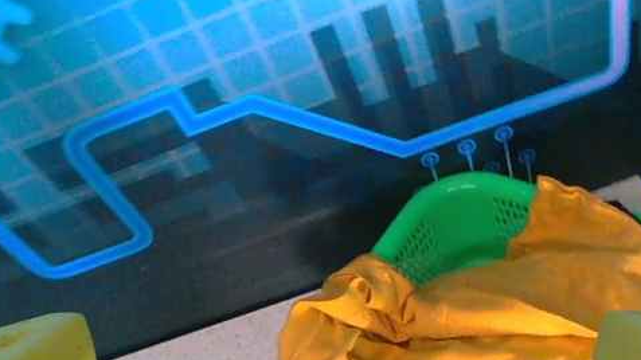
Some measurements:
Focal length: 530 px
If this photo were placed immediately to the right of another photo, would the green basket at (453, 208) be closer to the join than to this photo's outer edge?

no

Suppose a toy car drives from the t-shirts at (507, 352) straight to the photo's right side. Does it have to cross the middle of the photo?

no

